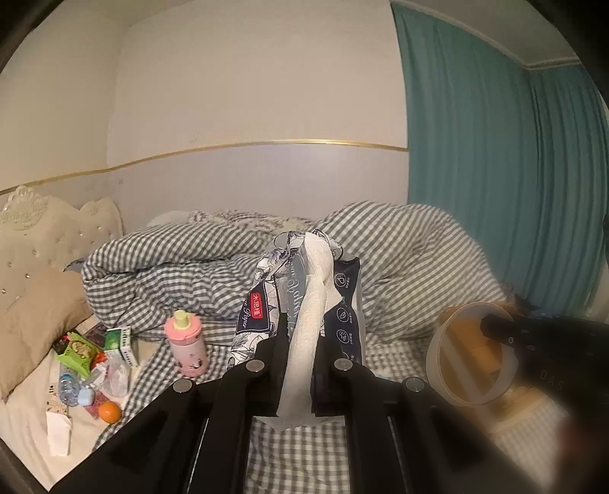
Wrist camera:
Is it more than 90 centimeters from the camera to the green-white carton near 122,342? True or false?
false
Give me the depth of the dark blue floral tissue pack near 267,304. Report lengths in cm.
14.2 centimeters
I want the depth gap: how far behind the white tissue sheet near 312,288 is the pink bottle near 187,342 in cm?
30.3 centimeters
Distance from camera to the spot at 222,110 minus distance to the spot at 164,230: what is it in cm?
54.6 centimeters
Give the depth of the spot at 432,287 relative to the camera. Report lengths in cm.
50.7 centimeters
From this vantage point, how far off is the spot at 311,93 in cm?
108.9 centimeters
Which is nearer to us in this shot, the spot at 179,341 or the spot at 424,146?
the spot at 179,341
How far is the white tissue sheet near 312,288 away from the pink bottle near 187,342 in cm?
41.0 centimeters
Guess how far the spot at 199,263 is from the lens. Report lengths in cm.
60.0 centimeters
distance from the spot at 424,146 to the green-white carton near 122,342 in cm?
173.0 centimeters
